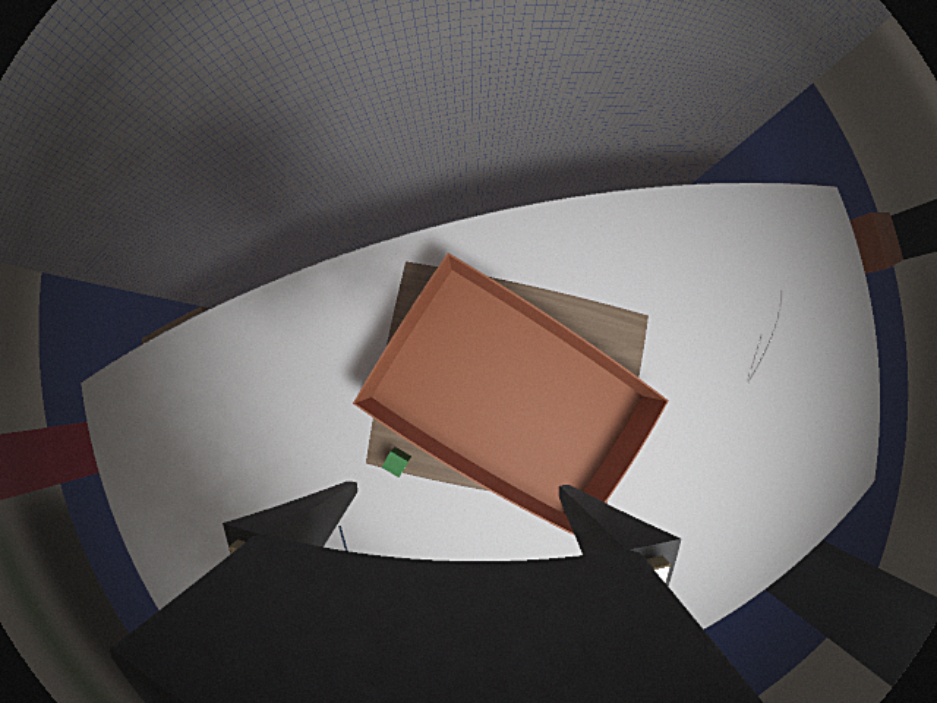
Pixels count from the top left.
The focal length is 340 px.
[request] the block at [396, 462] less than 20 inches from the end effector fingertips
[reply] yes
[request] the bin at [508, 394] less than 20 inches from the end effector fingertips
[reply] yes
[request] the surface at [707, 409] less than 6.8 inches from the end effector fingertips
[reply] no
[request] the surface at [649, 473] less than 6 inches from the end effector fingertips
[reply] no
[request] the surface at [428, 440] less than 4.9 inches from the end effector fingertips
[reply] no
